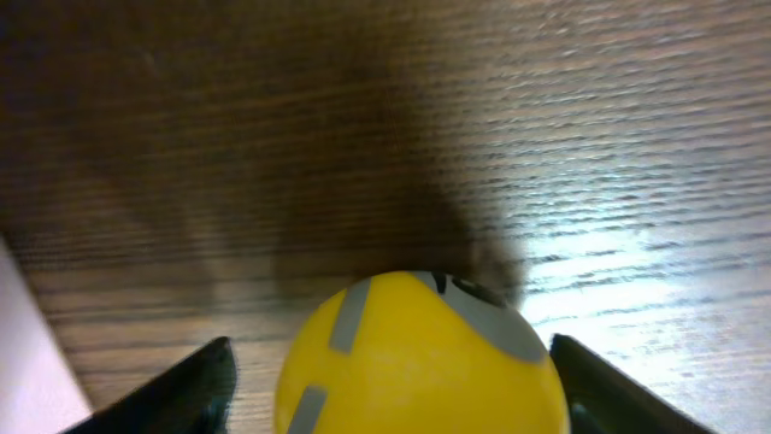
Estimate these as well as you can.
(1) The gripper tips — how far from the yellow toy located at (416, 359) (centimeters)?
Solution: 3.4 centimetres
